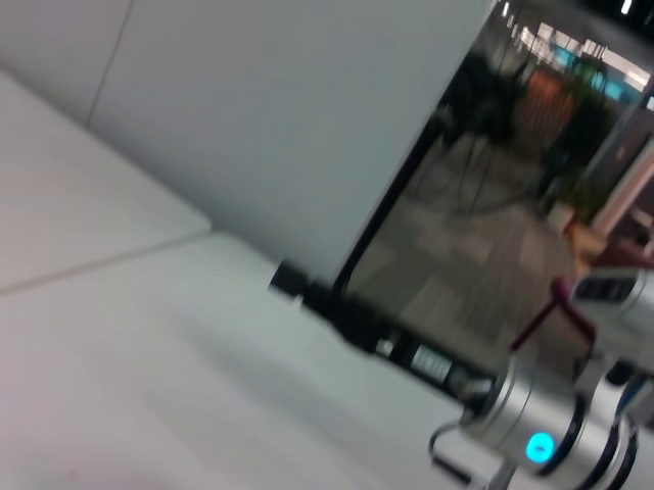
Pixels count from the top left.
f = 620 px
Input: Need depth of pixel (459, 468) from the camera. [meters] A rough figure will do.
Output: 0.53 m
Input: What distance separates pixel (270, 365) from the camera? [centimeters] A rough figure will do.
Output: 53 cm
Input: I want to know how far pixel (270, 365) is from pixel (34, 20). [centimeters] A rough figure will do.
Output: 56 cm
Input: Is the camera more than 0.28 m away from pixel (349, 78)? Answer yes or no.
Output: yes
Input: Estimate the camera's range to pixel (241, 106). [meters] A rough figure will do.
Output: 0.73 m
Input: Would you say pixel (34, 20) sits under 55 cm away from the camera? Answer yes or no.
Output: no
